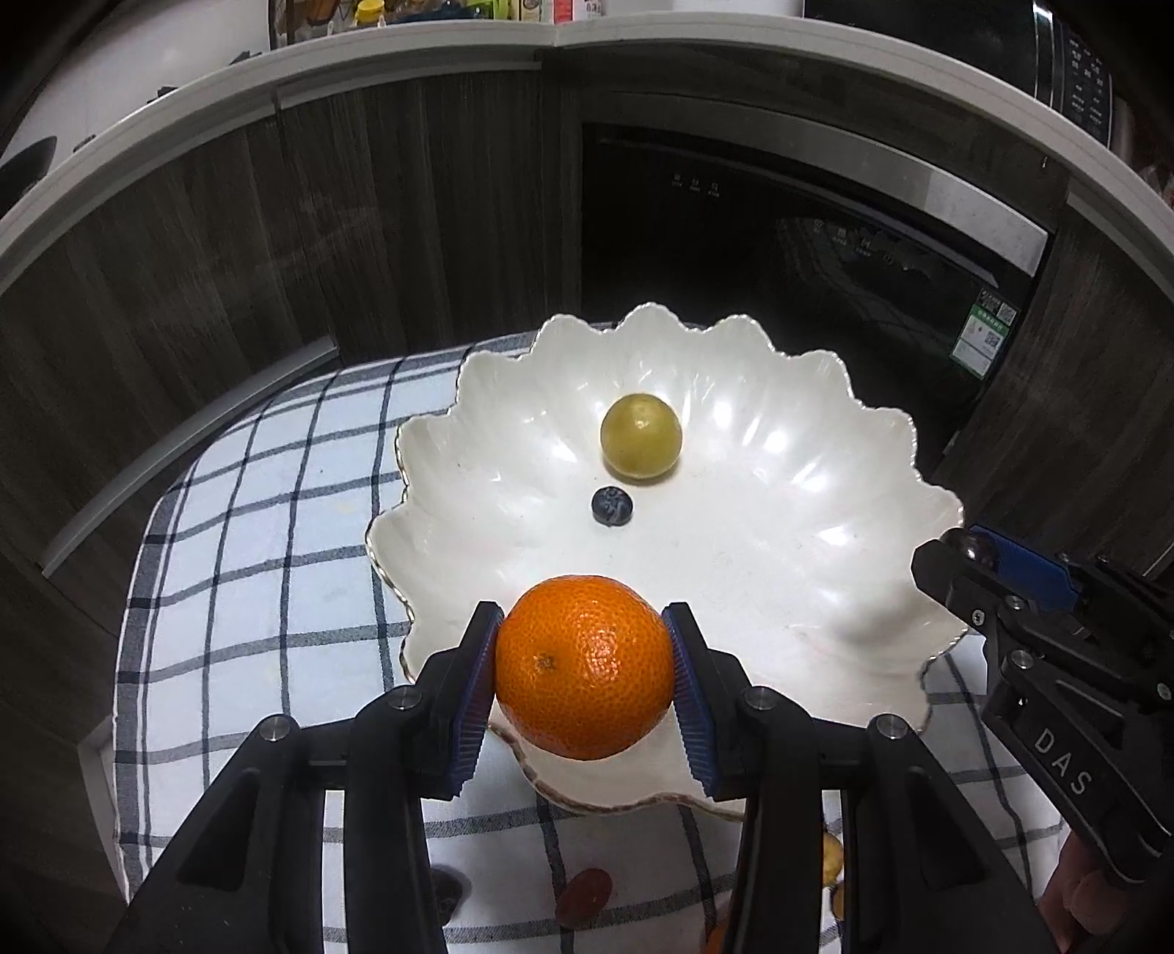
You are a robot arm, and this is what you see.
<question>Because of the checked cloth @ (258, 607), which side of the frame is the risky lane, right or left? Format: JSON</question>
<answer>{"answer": "left"}</answer>
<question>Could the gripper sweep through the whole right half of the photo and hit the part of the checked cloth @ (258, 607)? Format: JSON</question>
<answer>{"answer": "no"}</answer>
